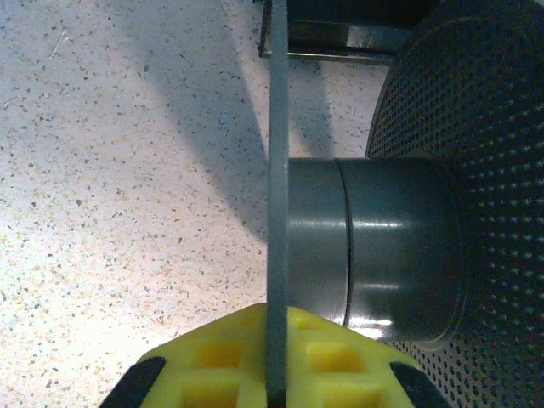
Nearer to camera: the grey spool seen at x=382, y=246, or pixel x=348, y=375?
pixel x=348, y=375
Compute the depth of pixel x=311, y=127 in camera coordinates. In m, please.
approx. 0.258 m
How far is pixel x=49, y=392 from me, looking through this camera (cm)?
approx. 22.2 cm
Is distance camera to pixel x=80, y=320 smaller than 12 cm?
no
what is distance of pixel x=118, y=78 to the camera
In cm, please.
approx. 23.1 cm
